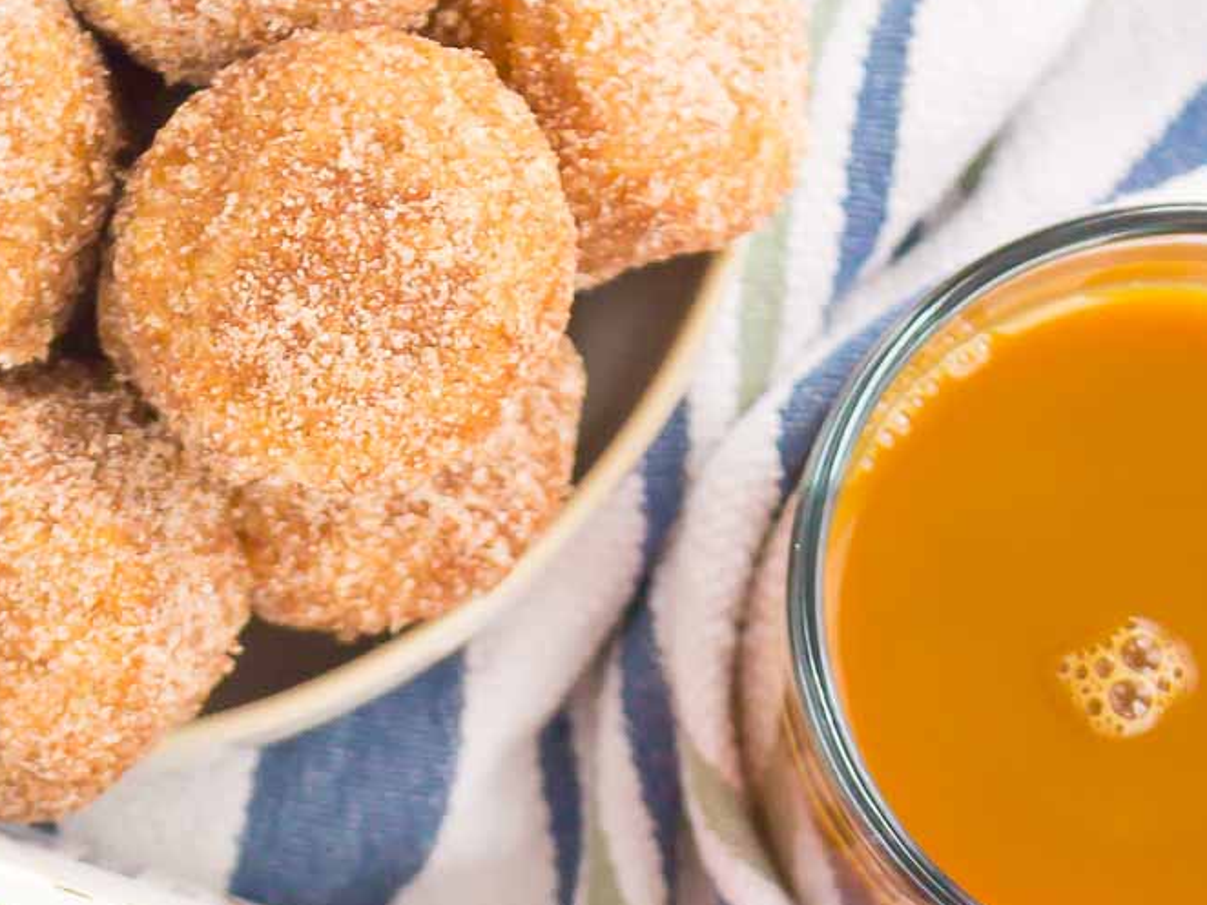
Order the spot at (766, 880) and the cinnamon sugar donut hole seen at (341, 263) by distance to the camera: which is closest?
Should be the cinnamon sugar donut hole seen at (341, 263).
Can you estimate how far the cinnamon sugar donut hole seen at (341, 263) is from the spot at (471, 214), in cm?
Around 1.6 centimeters.
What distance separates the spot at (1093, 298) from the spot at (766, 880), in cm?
My estimate is 9.3 centimeters.
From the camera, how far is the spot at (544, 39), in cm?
45.3 centimeters.
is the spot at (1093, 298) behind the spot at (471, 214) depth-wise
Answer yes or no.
yes
